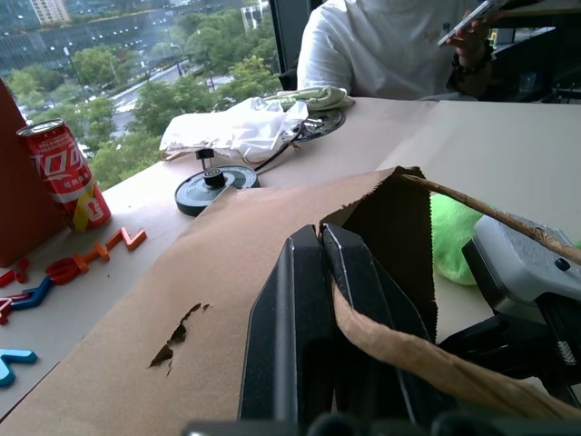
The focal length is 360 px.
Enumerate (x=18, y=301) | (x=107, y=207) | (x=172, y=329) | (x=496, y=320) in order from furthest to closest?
(x=107, y=207), (x=18, y=301), (x=496, y=320), (x=172, y=329)

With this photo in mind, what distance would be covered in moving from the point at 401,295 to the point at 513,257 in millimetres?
107

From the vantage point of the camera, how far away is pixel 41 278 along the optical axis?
1.360 ft

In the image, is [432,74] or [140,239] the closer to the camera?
[140,239]

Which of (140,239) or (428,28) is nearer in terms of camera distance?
(140,239)

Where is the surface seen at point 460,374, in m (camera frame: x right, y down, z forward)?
(0.030, 0.027, 0.062)

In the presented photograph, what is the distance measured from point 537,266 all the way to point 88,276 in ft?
1.39

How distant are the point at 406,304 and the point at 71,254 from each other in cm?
48.4

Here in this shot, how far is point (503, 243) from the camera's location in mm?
153

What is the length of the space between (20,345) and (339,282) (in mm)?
386

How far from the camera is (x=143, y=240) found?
1.466 ft

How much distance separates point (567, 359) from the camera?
0.14 meters

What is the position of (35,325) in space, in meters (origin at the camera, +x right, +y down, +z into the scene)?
(-0.253, 0.103, 0.351)

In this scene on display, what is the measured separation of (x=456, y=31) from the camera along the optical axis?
75.6 cm

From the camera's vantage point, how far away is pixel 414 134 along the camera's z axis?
57.4 cm

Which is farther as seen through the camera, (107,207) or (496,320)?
(107,207)

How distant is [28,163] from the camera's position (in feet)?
1.47

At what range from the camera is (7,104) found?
417 mm

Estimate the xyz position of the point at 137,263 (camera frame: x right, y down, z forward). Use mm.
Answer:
(-175, 48, 411)

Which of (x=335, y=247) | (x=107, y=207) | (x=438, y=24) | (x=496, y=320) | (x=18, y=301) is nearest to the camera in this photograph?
(x=335, y=247)

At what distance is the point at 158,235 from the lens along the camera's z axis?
451mm

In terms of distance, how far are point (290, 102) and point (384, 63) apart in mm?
348

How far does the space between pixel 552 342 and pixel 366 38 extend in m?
0.87
